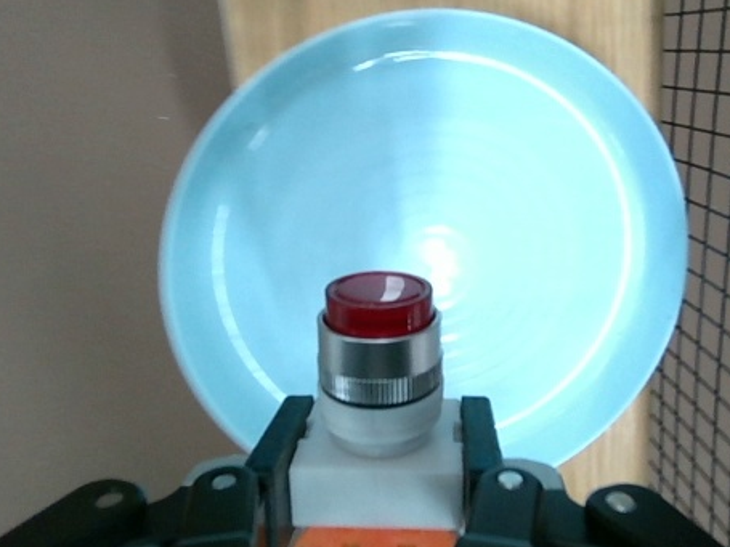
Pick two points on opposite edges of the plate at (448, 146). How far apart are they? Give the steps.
True size ~ 18.1 cm
Opposite edges: (165, 219), (686, 246)
Size in the image = sqrt((686 - 165)**2 + (246 - 219)**2) = 522 px
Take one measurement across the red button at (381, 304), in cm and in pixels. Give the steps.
True size ~ 2.2 cm
Opposite edges: (326, 304), (432, 304)
Size in the image = 432 - 326 = 106 px
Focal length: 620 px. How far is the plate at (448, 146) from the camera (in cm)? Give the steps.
Depth = focal length * true size / size in the image = 620 * 18.1 / 522 = 21.5 cm
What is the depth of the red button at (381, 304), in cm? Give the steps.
Depth = focal length * true size / size in the image = 620 * 2.2 / 106 = 12.9 cm
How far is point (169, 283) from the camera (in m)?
0.210
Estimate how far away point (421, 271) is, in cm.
23.4
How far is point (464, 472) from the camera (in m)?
0.130
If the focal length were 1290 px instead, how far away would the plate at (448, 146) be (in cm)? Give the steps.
Depth = focal length * true size / size in the image = 1290 * 18.1 / 522 = 44.7 cm
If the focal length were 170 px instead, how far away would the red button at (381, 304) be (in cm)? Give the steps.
Depth = focal length * true size / size in the image = 170 * 2.2 / 106 = 3.5 cm
